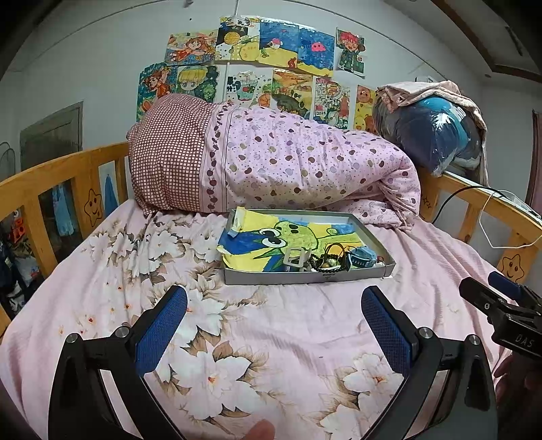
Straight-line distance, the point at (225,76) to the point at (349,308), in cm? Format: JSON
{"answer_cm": 124.5}
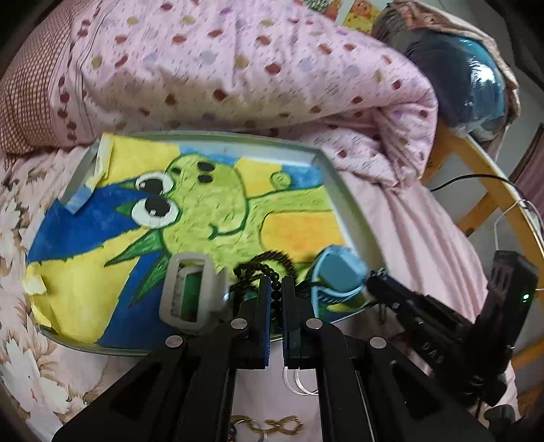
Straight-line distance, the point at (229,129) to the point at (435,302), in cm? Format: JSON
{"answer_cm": 34.7}
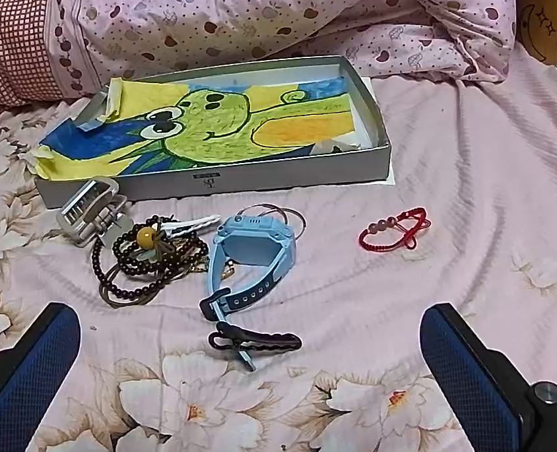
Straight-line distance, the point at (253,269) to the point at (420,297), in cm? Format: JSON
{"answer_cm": 12.0}
